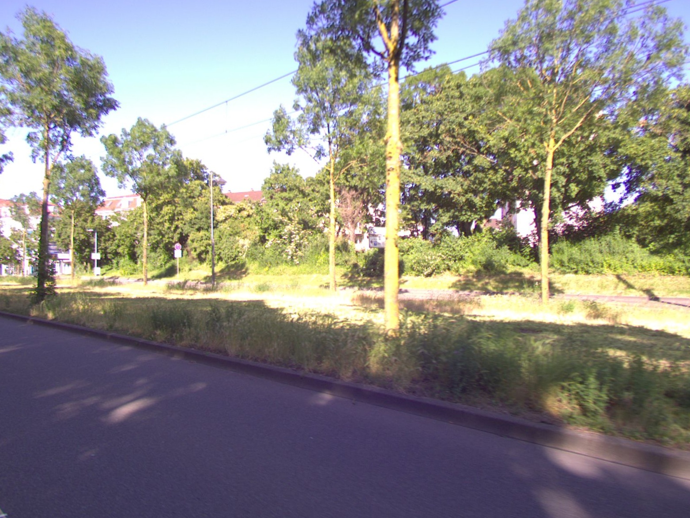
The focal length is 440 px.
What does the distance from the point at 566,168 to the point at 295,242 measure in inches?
818

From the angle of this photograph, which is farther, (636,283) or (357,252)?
(357,252)

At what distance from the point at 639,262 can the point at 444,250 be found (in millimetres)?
9704

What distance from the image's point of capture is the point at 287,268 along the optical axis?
35633 millimetres

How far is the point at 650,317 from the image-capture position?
10909 millimetres

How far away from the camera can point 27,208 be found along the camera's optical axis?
38224 mm

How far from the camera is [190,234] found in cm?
4296

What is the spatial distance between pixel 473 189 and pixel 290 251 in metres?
14.9

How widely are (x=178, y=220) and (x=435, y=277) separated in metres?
32.9

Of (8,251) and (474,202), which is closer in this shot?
(474,202)

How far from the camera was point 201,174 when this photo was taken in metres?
50.2

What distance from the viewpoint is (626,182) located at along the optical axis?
74.0 feet

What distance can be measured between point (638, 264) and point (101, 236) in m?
58.8

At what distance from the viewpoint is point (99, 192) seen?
34.3 meters

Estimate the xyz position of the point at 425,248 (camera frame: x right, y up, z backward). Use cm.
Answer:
(510, 68, -2875)

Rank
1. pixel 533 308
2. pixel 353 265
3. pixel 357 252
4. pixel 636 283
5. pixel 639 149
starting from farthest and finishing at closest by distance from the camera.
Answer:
pixel 357 252 → pixel 353 265 → pixel 636 283 → pixel 639 149 → pixel 533 308

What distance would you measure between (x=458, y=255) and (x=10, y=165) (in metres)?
24.7

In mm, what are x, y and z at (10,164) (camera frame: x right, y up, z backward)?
(-16869, 4645, -20973)

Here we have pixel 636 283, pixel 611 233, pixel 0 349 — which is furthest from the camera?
pixel 611 233

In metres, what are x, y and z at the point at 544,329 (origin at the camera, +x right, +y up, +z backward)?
(4.09, -1.41, -9.46)

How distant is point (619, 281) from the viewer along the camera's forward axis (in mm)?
21276

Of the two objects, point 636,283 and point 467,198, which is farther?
point 467,198

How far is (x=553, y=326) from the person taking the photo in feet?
32.7
